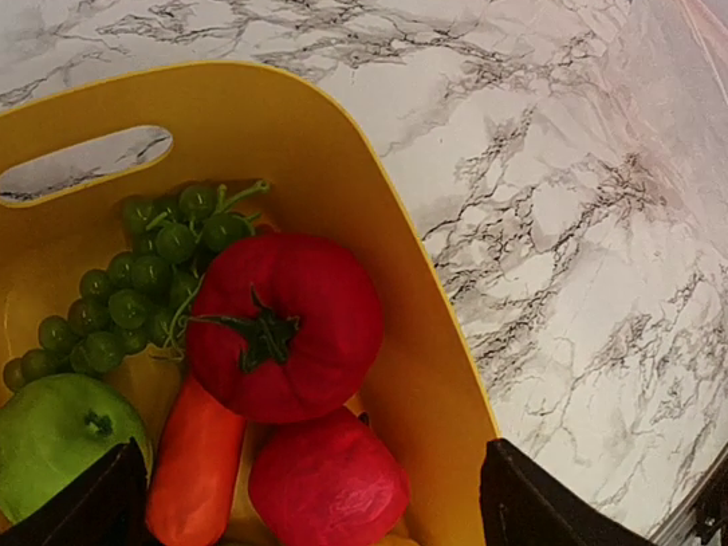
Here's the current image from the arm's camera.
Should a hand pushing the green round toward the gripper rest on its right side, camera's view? no
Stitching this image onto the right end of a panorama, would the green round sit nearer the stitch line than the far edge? yes
